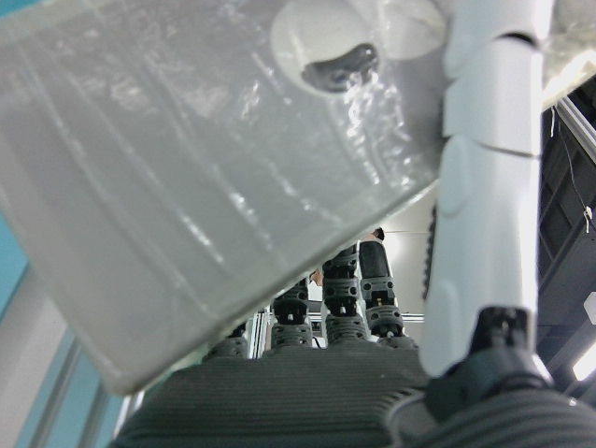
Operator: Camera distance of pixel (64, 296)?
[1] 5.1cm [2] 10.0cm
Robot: 2
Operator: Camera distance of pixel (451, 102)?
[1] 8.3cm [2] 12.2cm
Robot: 1
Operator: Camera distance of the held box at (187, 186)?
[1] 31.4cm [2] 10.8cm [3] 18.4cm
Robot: 2
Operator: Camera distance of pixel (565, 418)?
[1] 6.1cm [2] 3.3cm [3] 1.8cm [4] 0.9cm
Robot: 1
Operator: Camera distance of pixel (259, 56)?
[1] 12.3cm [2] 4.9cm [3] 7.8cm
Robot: 1
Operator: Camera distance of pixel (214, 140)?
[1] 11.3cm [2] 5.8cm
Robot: 1
